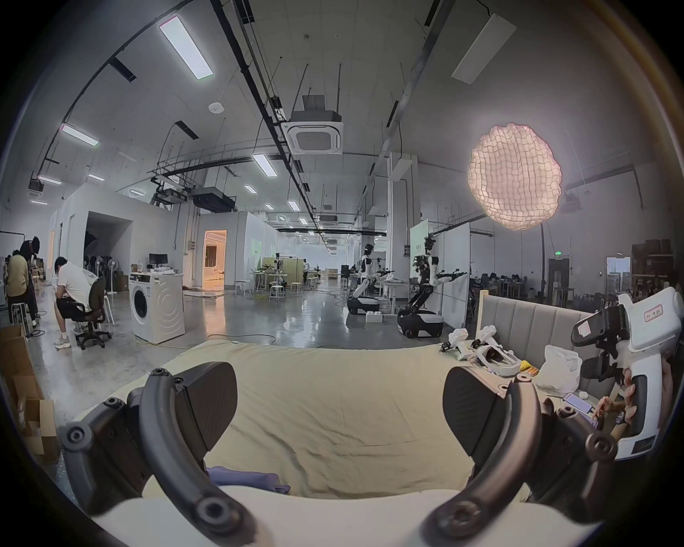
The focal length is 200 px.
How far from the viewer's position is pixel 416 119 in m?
4.19

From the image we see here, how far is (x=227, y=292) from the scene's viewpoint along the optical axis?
609.5 cm

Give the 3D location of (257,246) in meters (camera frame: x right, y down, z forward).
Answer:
(-3.291, -1.086, 7.322)

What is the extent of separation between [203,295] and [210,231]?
2748mm

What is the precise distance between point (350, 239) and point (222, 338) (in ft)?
20.48

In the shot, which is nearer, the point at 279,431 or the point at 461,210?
the point at 279,431

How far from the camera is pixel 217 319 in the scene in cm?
321.8

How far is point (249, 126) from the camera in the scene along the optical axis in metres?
4.43

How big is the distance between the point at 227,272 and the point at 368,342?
604.5 centimetres

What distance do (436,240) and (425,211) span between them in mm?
4344

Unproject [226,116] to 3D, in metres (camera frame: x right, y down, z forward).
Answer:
(-3.212, -4.391, 3.842)

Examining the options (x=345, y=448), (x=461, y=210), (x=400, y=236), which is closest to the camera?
(x=345, y=448)

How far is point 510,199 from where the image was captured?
3.722ft

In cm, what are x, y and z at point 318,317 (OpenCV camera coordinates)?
(-49.3, 89.9, 408.7)

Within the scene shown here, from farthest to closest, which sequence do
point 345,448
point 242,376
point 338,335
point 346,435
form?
point 338,335 > point 242,376 > point 346,435 > point 345,448

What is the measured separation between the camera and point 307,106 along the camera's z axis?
154.12 inches

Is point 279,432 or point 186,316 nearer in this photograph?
point 279,432

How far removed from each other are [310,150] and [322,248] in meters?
4.66

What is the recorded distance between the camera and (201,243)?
644.1 centimetres

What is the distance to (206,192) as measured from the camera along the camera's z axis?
17.231 feet

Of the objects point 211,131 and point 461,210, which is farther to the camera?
point 461,210

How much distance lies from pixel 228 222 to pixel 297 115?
535.7 cm

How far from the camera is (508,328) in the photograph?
978mm
